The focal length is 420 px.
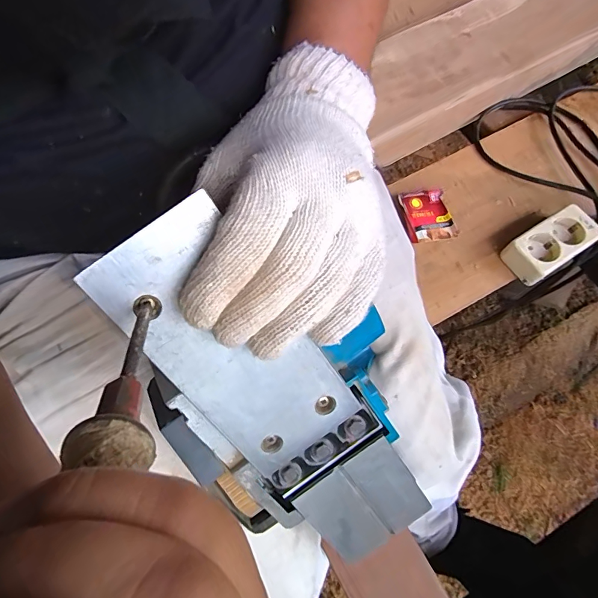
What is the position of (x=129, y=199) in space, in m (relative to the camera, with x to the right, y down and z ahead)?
(-0.103, -0.061, 0.251)

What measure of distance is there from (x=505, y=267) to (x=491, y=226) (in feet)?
0.196

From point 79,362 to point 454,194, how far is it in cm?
51.0

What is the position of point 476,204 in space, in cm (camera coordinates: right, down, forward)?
(24.1, -13.0, 57.9)

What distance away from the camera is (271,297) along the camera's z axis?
0.196m

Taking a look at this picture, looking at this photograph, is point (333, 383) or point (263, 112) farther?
point (333, 383)

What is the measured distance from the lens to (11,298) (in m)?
0.283

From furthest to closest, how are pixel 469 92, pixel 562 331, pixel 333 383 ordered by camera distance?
pixel 562 331 → pixel 469 92 → pixel 333 383

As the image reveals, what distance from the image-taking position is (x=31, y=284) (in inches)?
11.01

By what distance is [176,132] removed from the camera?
0.229 meters

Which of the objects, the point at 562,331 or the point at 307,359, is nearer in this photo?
the point at 307,359

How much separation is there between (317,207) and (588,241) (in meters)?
0.486

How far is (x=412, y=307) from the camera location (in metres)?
0.366

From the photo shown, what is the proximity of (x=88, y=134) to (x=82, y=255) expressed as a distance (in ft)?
0.366

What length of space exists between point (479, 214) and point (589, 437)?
4.302 feet

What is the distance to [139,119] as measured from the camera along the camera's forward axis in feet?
0.701

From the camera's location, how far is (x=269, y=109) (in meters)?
0.218

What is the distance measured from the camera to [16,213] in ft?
0.793

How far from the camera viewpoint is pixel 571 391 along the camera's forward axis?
4.993ft

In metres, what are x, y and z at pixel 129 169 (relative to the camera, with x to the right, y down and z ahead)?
(-0.097, -0.074, 0.234)

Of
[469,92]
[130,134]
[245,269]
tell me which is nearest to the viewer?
[245,269]

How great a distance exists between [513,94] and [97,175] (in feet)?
2.033
